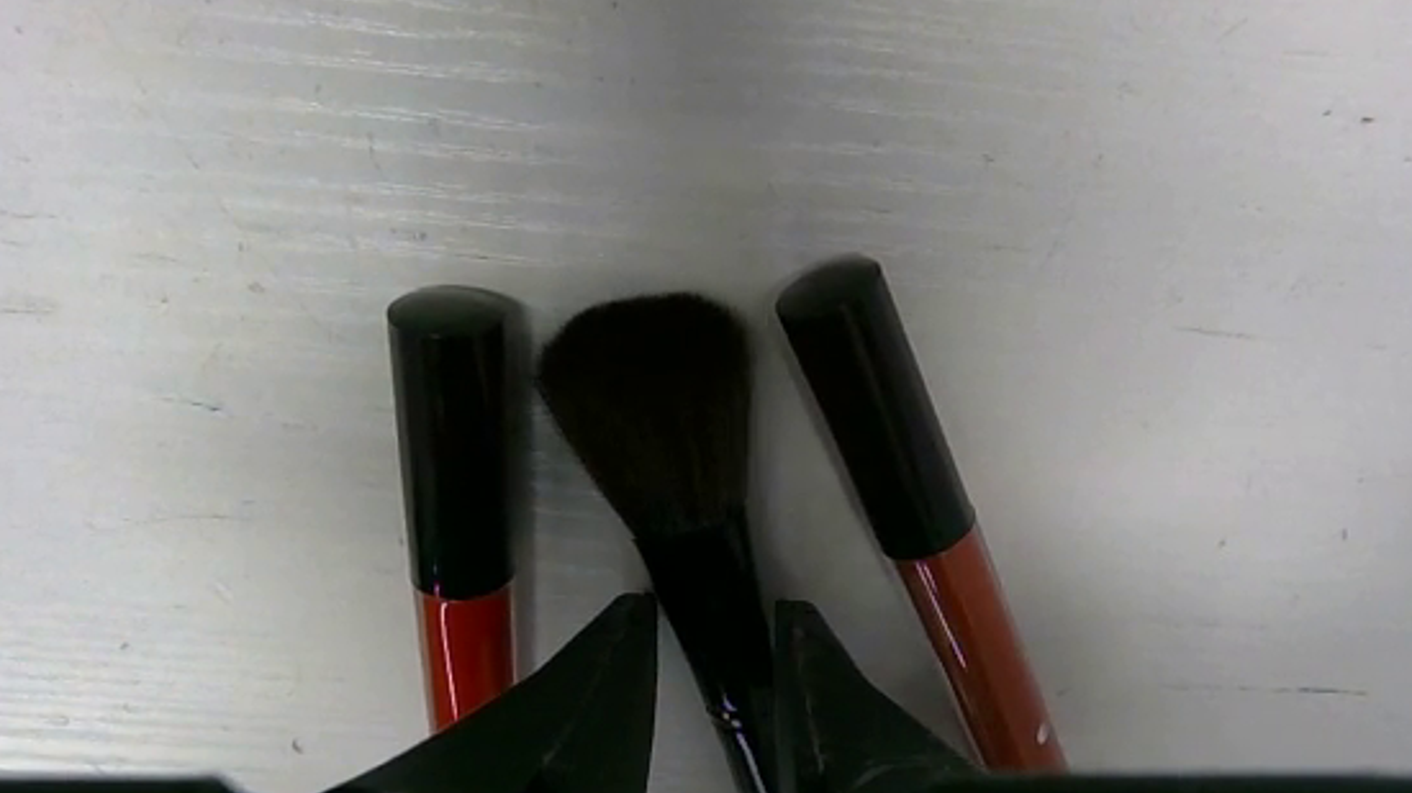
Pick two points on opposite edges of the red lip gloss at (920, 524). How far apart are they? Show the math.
Real span ≈ 1.4 cm
Edges: (878, 541), (971, 506)
Span in pixels = √((971 − 878)² + (541 − 506)²) = 99 px
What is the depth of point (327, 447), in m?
0.132
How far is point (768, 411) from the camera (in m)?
0.133
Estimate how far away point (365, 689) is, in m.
0.156
